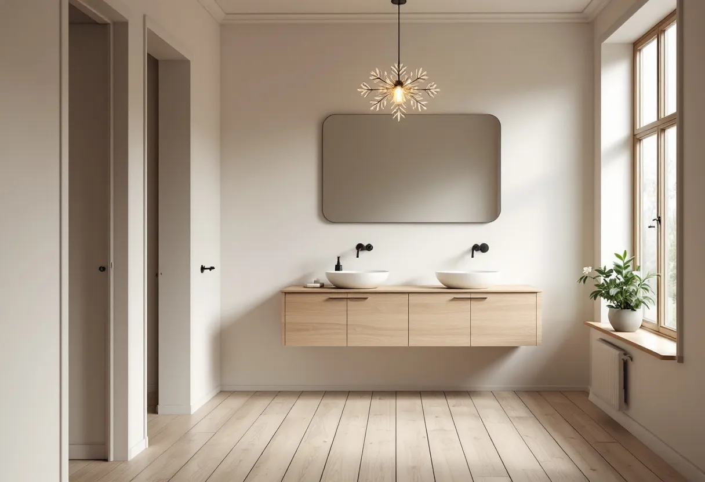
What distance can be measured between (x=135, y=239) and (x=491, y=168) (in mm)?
2699

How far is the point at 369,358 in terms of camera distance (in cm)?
472

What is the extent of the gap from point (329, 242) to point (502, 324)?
1.45m

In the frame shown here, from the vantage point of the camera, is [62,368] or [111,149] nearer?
[62,368]

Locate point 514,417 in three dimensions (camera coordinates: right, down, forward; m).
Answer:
(1.05, 1.15, 3.97)

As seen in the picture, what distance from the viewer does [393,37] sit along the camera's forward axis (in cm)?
472

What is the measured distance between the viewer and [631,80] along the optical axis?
4422mm

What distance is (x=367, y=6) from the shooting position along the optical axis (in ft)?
14.7

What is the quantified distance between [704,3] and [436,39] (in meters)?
2.17

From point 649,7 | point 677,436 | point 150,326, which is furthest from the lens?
point 150,326

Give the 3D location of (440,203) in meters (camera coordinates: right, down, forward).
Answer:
(0.68, -0.29, 4.70)

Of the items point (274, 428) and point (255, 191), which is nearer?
point (274, 428)

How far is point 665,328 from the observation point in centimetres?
374

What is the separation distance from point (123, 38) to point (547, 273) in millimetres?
3353

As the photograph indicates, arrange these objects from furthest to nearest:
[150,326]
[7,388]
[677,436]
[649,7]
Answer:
1. [150,326]
2. [649,7]
3. [677,436]
4. [7,388]

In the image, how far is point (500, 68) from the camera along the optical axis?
470 cm

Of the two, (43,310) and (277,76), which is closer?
(43,310)

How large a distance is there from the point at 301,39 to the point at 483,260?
87.7 inches

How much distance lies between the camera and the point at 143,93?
3385 mm

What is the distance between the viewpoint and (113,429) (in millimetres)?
3186

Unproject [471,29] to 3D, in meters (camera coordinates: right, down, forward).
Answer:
(0.91, -1.63, 4.70)

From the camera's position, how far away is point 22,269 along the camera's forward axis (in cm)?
229

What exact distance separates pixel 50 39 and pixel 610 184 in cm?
371
